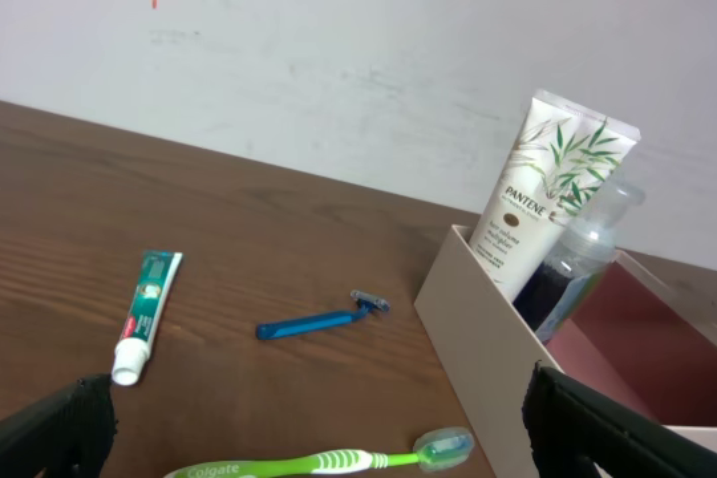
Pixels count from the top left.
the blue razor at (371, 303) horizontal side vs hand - Right
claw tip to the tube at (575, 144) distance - 0.273 meters
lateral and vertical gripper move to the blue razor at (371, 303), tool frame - Right by 0.054 meters, down by 0.152 meters
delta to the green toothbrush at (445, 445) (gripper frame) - Right by 0.085 meters, down by 0.163 meters, forward by 0.115 meters
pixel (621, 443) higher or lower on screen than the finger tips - Lower
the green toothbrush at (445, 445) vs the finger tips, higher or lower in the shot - Lower
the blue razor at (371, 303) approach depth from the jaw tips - 0.256 meters
